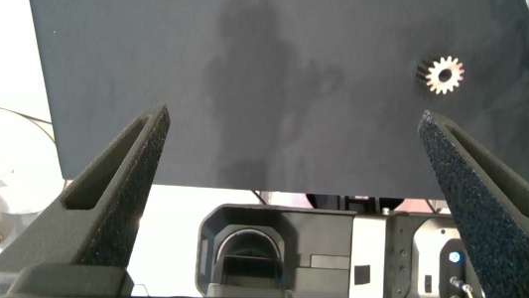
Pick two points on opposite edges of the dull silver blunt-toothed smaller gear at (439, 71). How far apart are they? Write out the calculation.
Actual size ~ 4.0 cm
Edge pixels: (438, 58), (443, 93)
Size in pixels = sqrt((443 - 438)**2 + (93 - 58)**2) = 35 px
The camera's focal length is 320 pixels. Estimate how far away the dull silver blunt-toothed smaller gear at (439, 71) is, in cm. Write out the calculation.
Depth = focal length * actual size / size in pixels = 320 * 4.0 / 35 = 36.6 cm
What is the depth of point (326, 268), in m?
0.489
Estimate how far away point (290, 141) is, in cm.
40.4
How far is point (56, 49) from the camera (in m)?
0.356
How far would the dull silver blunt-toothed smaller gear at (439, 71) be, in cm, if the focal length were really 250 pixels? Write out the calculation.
Depth = focal length * actual size / size in pixels = 250 * 4.0 / 35 = 28.6 cm
